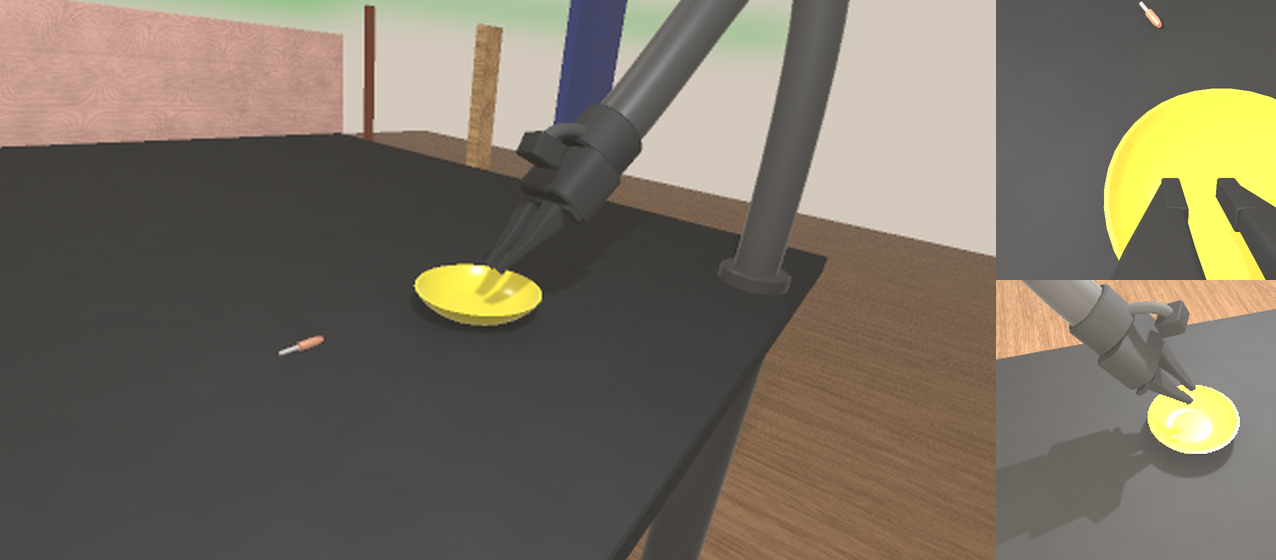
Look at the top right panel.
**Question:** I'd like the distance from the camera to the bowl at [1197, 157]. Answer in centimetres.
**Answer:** about 16.4 cm

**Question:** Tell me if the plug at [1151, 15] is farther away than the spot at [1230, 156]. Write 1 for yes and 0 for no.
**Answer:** 1

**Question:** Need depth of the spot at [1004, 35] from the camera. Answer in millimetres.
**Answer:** about 265 mm

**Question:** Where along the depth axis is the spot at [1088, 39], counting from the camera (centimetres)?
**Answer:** about 23.9 cm

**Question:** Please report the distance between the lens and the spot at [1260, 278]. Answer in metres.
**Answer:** about 0.125 m

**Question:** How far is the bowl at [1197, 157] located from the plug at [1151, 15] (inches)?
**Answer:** about 5.8 in

